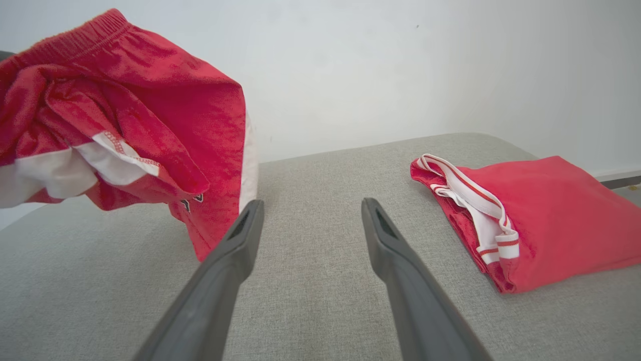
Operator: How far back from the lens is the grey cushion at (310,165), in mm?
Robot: Somewhere near 441 mm.
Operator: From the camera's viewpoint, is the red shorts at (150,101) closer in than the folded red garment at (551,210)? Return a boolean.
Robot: true
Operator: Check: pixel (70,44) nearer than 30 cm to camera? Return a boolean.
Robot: true
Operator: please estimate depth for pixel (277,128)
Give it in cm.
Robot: About 63.0 cm from the camera.
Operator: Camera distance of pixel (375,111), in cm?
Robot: It's roughly 61.2 cm from the lens.
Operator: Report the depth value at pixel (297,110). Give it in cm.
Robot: Looks like 60.7 cm.
